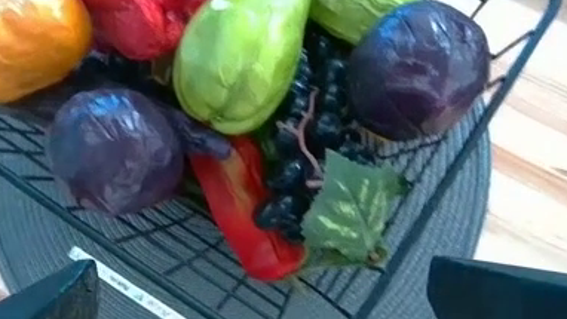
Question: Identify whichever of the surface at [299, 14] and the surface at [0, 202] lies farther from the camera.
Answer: the surface at [0, 202]

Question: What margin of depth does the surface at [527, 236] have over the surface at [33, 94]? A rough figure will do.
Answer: 8cm

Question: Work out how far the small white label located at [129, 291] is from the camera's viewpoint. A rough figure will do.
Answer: 33cm

